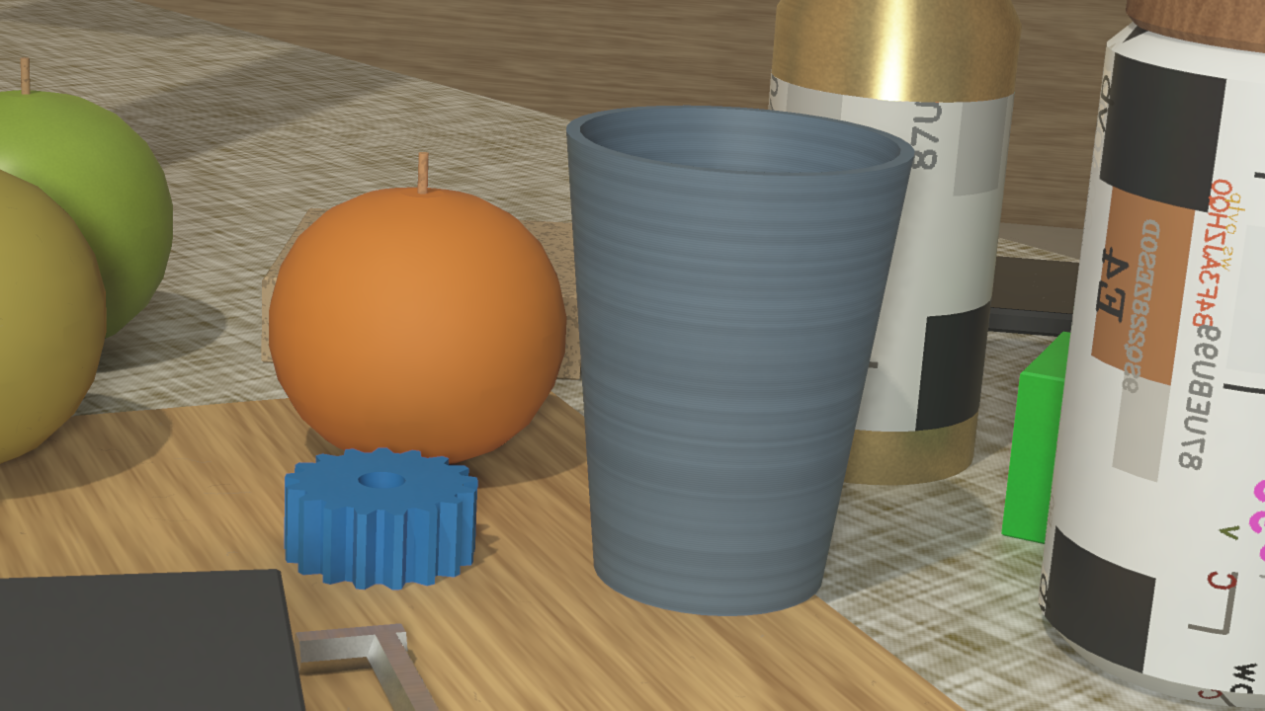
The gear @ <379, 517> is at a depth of 46cm.
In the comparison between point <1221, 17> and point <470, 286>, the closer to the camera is point <1221, 17>.
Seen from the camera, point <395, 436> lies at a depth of 51cm.
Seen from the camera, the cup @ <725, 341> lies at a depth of 44cm.
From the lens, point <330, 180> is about 87cm away.
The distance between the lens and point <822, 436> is 45cm.
